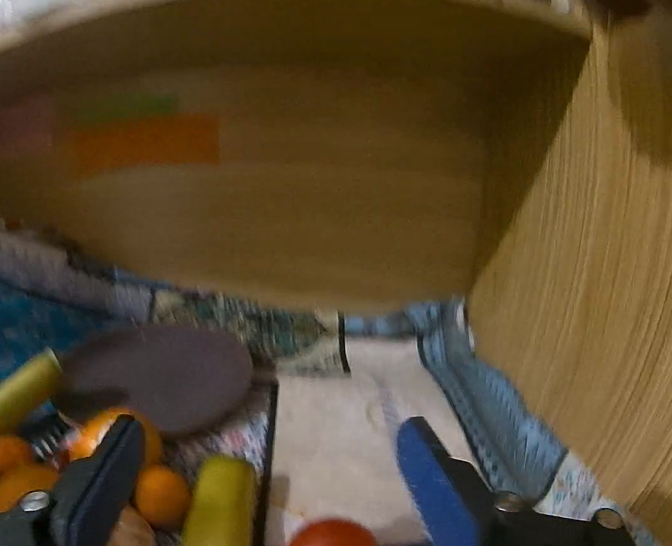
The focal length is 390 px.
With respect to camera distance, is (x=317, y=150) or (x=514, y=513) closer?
(x=514, y=513)

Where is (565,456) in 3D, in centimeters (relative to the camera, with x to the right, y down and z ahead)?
(17.1, 12.1, 22.1)

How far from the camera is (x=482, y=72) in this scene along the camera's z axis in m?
0.389

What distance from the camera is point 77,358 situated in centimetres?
32.2

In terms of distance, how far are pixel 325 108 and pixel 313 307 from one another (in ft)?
0.793

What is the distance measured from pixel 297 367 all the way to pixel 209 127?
0.959ft

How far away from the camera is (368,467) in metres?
0.261

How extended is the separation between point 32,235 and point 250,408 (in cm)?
37.1

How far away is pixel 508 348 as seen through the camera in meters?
0.348

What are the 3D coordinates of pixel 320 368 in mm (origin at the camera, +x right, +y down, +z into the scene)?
(-16, 101, 406)

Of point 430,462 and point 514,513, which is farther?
point 430,462

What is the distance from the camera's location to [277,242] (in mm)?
461

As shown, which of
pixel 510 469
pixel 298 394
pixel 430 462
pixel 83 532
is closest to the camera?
pixel 83 532

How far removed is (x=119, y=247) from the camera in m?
0.453

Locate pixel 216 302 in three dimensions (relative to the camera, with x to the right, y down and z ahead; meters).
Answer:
(-0.149, 0.036, 0.467)

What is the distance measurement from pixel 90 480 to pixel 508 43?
0.380m

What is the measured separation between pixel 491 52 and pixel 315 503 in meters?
0.404

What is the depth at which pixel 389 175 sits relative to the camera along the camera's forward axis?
1.444 ft

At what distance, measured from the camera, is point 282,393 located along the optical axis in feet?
1.130

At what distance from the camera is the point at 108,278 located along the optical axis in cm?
42.7

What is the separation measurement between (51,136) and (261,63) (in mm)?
297

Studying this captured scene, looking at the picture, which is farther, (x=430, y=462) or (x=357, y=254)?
(x=357, y=254)

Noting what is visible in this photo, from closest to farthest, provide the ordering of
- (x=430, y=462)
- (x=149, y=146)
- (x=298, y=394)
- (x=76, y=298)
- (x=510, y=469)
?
(x=430, y=462) < (x=510, y=469) < (x=298, y=394) < (x=76, y=298) < (x=149, y=146)
